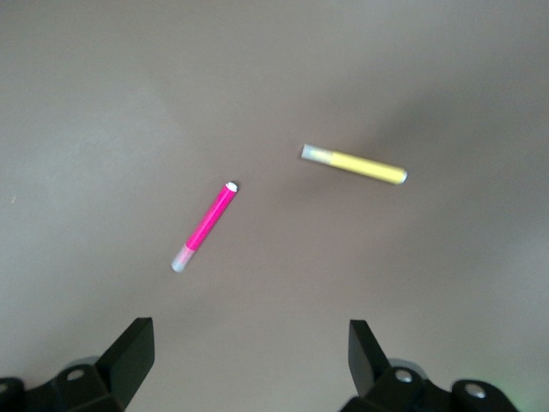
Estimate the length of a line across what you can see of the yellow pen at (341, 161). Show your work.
Actual span ≈ 13.5 cm
Edge pixels: (302, 151), (406, 178)
Apparent span = √((406 - 302)² + (178 - 151)²) = 107 px
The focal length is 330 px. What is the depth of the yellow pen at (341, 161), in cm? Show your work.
Distance from the camera = focal length · actual span / apparent span = 330 · 13.5 / 107 = 41.6 cm
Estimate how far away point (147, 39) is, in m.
0.350
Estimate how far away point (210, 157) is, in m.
0.391
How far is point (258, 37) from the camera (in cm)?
35.9
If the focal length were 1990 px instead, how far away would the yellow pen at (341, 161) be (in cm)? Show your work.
Distance from the camera = focal length · actual span / apparent span = 1990 · 13.5 / 107 = 251.1 cm
